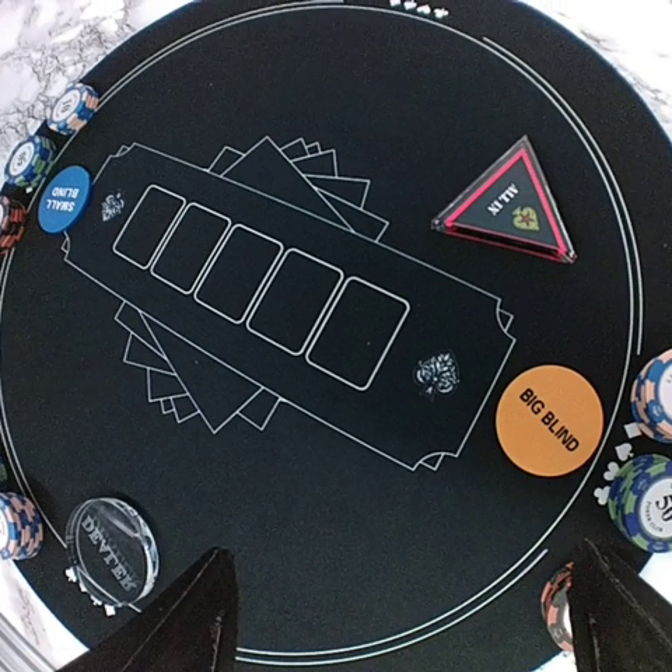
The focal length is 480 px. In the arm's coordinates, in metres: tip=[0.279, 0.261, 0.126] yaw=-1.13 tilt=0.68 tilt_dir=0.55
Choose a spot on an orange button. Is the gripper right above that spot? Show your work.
Orange button: at (549, 416)
Spot straight below the gripper: (427, 506)
Error right in the image ≈ 0.055 m
Error up in the image ≈ 0.038 m
Image right, in the arm's axes = (cos(yaw), sin(yaw)) = (cos(-1.13), sin(-1.13)) = (0.427, -0.904)
Image up, in the arm's axes = (-sin(yaw), cos(yaw)) = (0.904, 0.427)
Move = error right × image right + error up × image up = 0.055 × (0.427, -0.904) + 0.038 × (0.904, 0.427) = (0.058, -0.033) m
New position = tip + move = (0.279, 0.261) + (0.058, -0.033) = (0.337, 0.228) m
Distance to move = √(0.058² + (-0.033)²) = 0.067 m
Lined up (within 0.02 m)? 0.067 ≥ 0.02, so no
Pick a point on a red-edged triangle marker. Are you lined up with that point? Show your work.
Red-edged triangle marker: at (506, 210)
Spot straight below the gripper: (427, 506)
Error right in the image ≈ 0.042 m
Error up in the image ≈ 0.135 m
Image right, in the arm's axes = (cos(yaw), sin(yaw)) = (cos(-1.13), sin(-1.13)) = (0.427, -0.904)
Image up, in the arm's axes = (-sin(yaw), cos(yaw)) = (0.904, 0.427)
Move = error right × image right + error up × image up = 0.042 × (0.427, -0.904) + 0.135 × (0.904, 0.427) = (0.140, 0.020) m
New position = tip + move = (0.279, 0.261) + (0.140, 0.020) = (0.419, 0.281) m
Distance to move = √(0.140² + 0.020²) = 0.141 m
Lined up (within 0.02 m)? 0.141 ≥ 0.02, so no
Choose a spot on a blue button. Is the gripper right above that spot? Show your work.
Blue button: at (65, 199)
Spot straight below the gripper: (427, 506)
Error right in the image ≈ -0.230 m
Error up in the image ≈ 0.176 m
Image right, in the arm's axes = (cos(yaw), sin(yaw)) = (cos(-1.13), sin(-1.13)) = (0.427, -0.904)
Image up, in the arm's axes = (-sin(yaw), cos(yaw)) = (0.904, 0.427)
Move = error right × image right + error up × image up = -0.230 × (0.427, -0.904) + 0.176 × (0.904, 0.427) = (0.061, 0.283) m
New position = tip + move = (0.279, 0.261) + (0.061, 0.283) = (0.340, 0.544) m
Distance to move = √(0.061² + 0.283²) = 0.289 m
Lined up (within 0.02 m)? 0.289 ≥ 0.02, so no
